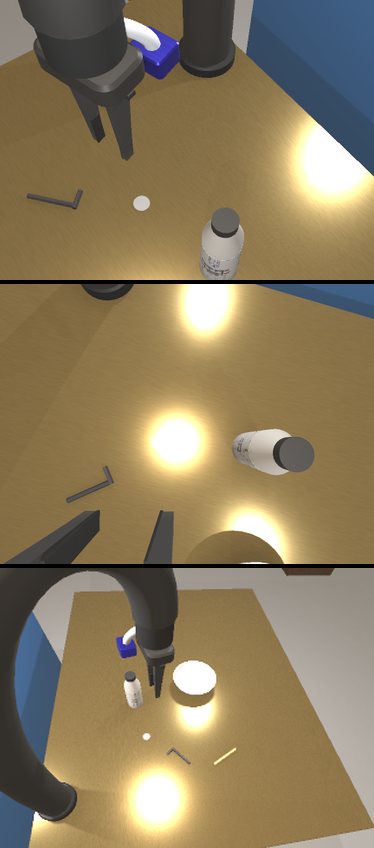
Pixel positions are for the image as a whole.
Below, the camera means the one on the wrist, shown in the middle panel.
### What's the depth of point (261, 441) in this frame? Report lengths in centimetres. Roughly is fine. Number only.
21

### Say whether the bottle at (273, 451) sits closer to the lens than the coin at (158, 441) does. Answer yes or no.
yes

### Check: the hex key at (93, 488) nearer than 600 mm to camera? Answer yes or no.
yes

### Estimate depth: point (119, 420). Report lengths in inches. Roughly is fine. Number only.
12

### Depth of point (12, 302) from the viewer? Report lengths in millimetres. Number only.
324

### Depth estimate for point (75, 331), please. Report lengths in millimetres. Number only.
322

